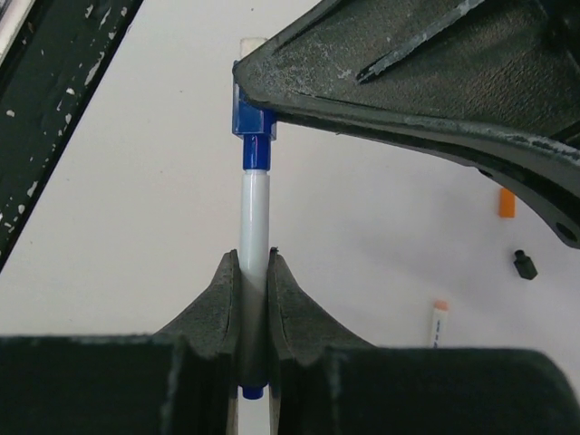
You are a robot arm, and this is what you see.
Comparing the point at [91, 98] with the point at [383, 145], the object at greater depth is the point at [383, 145].
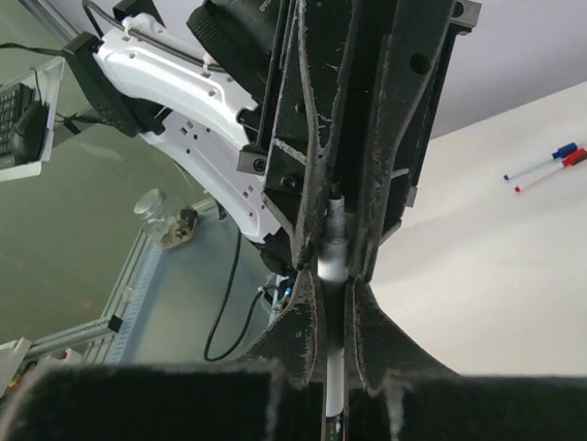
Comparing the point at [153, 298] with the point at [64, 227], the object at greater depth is the point at [64, 227].
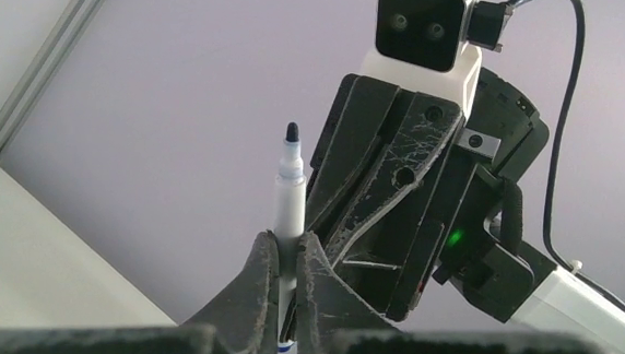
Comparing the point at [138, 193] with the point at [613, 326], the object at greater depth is the point at [138, 193].
